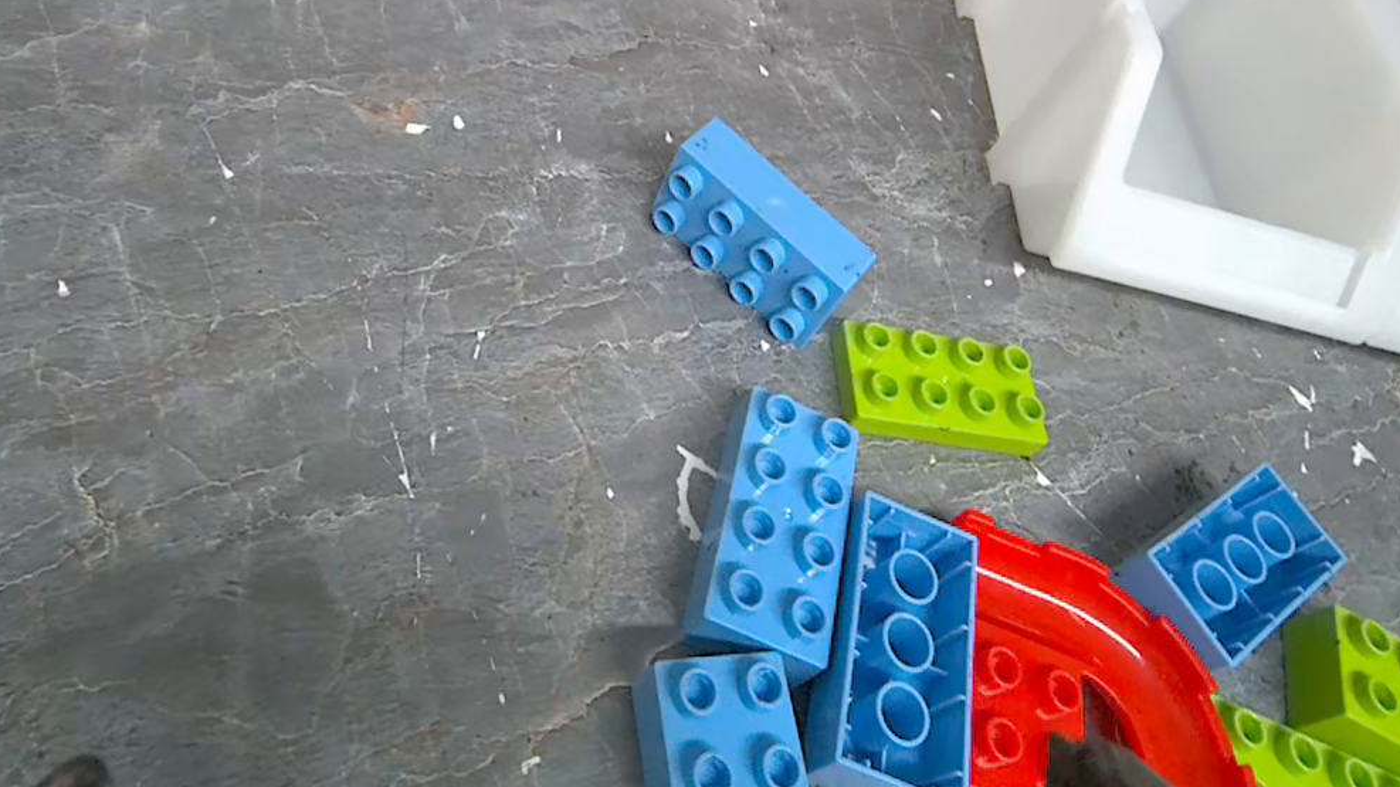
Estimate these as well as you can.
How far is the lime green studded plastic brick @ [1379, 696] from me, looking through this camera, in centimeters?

Roughly 26.3 centimeters from the viewpoint.

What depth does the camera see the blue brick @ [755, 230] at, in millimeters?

It's roughly 281 millimeters from the lens.

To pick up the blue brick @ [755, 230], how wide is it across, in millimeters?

Looks like 35 millimeters.

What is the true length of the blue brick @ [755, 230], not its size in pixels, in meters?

That's around 0.061 meters.

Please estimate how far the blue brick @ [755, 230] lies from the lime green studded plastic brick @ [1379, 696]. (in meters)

Looks like 0.210 meters.

